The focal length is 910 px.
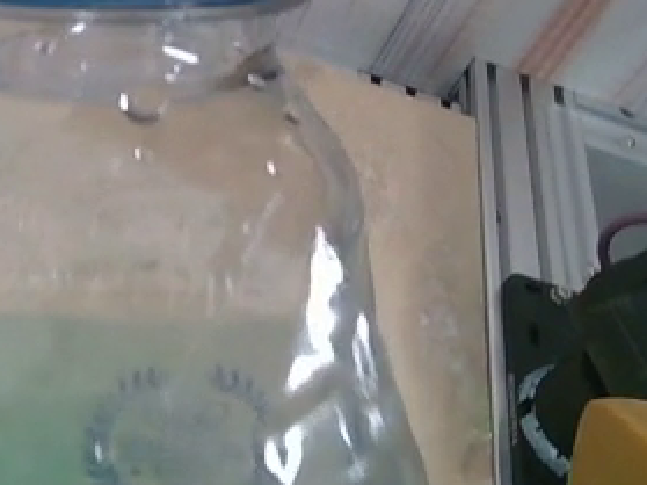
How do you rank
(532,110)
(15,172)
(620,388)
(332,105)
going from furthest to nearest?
(532,110)
(332,105)
(620,388)
(15,172)

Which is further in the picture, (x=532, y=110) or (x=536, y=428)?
(x=532, y=110)

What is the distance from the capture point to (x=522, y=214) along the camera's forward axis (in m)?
0.663

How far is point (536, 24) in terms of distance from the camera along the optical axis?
2.369ft

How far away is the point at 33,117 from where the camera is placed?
64 mm

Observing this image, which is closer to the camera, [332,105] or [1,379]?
[1,379]

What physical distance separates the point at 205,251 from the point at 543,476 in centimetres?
49.7

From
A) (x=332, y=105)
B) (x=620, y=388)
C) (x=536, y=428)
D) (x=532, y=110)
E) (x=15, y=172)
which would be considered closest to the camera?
(x=15, y=172)

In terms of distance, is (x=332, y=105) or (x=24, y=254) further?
(x=332, y=105)

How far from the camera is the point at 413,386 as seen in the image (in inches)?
21.47

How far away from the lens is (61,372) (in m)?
0.065

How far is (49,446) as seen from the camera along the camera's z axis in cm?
6.6

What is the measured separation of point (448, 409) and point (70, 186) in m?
0.500

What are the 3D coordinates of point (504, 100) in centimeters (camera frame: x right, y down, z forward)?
(14.1, -11.3, 73.2)

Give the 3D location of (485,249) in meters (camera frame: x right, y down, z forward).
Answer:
(0.106, 0.003, 0.630)

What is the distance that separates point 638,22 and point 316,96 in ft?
0.854

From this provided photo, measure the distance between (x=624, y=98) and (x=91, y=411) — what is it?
0.767 metres

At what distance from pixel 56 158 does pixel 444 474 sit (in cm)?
48.2

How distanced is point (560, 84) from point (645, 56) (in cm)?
6.7

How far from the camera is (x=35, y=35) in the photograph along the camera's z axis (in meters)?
0.062

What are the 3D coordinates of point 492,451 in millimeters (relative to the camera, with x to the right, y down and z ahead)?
(92, 114, 541)

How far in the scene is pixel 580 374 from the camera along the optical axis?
497 mm

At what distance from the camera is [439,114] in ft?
2.279
